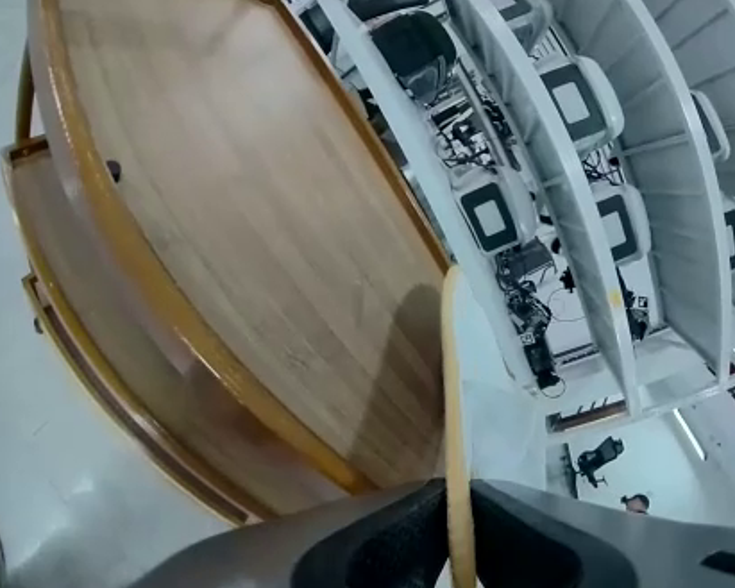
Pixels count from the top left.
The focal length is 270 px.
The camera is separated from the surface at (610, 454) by 2486 mm.
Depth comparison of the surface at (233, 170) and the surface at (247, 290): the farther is the surface at (233, 170).
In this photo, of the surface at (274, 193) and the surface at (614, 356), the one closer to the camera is the surface at (274, 193).
